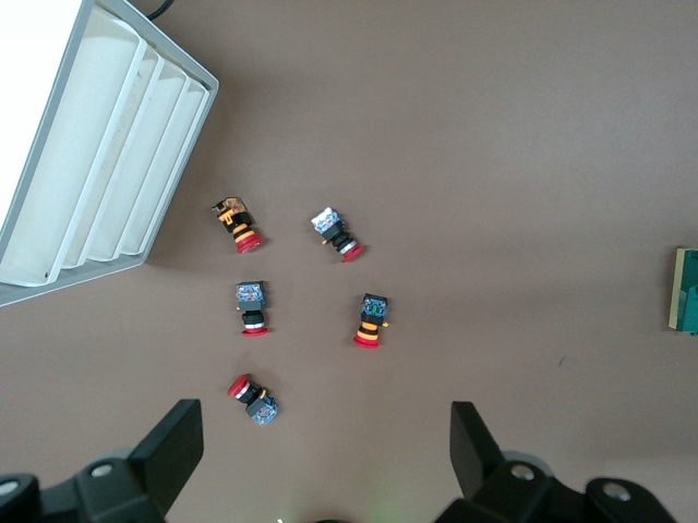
How far from the camera would you say the red push buttons located at column 252, row 400 is? No need to be exact. Say it as you would aloud.

six hundred thirty-seven millimetres

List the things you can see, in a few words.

white ridged container, five small red-ended parts, green object, black gripper fingers

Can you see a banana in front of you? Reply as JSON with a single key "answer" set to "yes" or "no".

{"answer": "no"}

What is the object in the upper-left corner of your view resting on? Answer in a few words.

a plain brownish-grey surface

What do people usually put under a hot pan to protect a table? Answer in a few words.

a trivet or heatproof mat

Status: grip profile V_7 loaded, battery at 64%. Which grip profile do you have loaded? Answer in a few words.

V_7

What distance separates pixel column 231, row 121 from the camera? No need to be exact. Say it as you would aloud.

five hundred ninety-seven millimetres

Depth to pixel column 578, row 44, please. No need to be exact. Say it as you would aloud.

five hundred eighty millimetres

